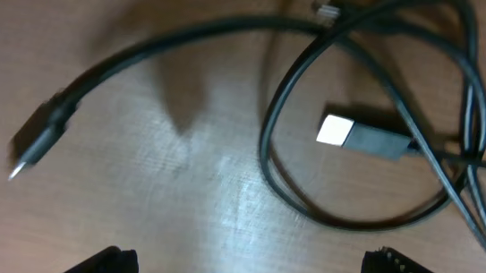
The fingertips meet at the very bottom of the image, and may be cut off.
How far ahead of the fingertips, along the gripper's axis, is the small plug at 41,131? It's 0.6 centimeters.
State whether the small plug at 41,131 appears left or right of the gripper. My answer: left.
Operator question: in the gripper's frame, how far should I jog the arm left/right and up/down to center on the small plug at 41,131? Move the gripper 5.8 centimeters left and 4.4 centimeters up.
